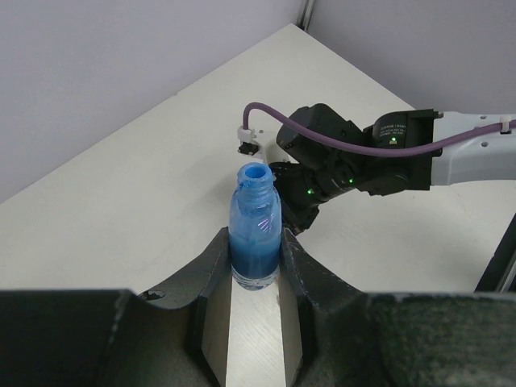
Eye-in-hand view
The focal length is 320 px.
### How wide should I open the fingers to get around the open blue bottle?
Probably around 1.9 cm.

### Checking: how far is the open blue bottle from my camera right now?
Estimated at 10.6 cm.

